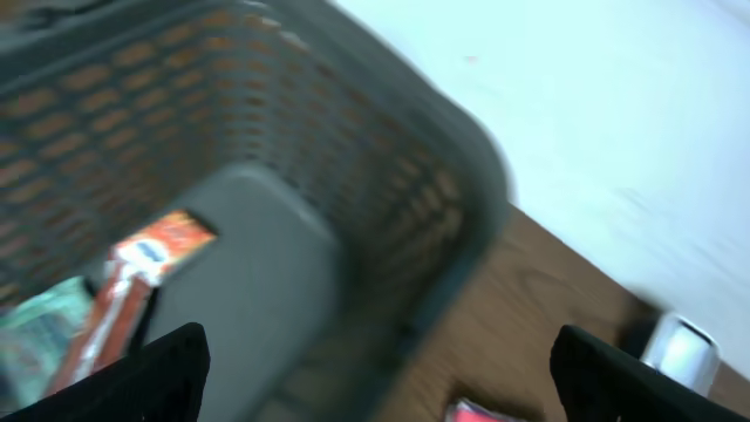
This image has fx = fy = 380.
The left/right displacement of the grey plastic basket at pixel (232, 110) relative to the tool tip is 0.153 m left.
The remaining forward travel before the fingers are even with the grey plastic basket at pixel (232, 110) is 0.333 m.
